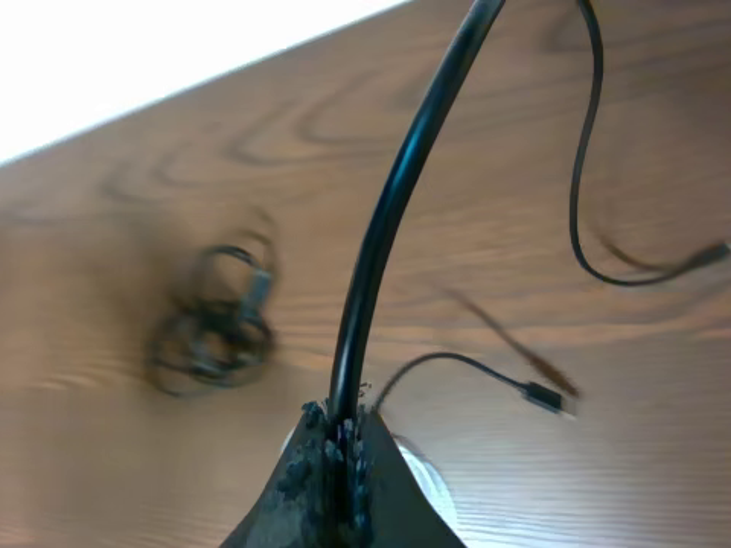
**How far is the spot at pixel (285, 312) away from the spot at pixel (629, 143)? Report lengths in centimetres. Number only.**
33.0

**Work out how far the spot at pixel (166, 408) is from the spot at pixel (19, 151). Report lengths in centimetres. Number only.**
48.3

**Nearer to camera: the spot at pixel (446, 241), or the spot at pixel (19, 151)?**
spot at pixel (446, 241)

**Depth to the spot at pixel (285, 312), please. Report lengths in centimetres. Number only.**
48.9

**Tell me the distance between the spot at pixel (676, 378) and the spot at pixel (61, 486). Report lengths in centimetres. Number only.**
65.1

